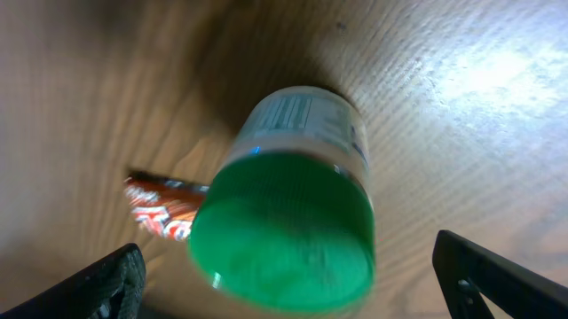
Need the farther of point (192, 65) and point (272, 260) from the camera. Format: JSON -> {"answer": "point (192, 65)"}
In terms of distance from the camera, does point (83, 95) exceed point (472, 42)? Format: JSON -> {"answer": true}
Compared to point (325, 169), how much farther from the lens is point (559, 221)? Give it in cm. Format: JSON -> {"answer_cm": 6.8}
